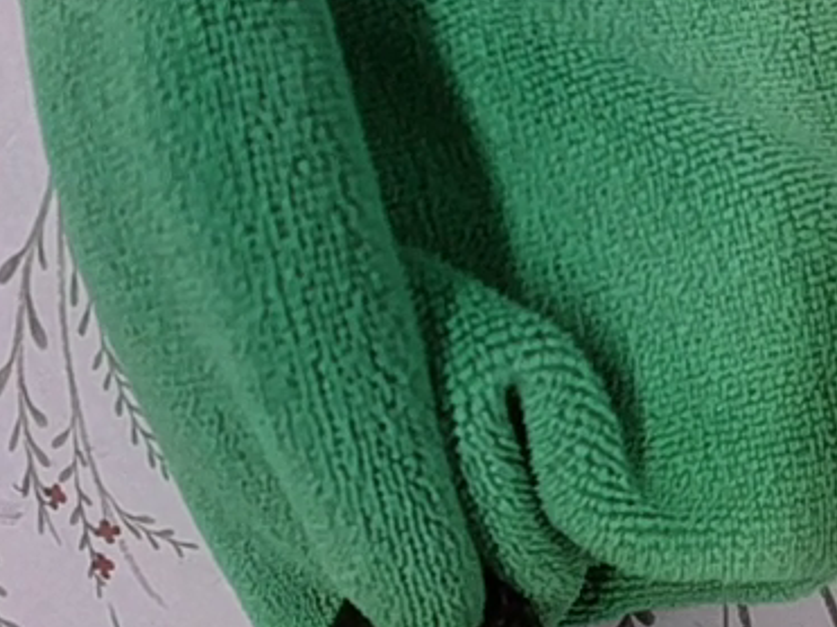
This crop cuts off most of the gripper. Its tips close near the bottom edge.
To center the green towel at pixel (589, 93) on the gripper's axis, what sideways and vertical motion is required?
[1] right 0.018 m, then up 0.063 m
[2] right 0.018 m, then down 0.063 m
1

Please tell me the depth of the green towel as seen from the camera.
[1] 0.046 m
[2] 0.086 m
2

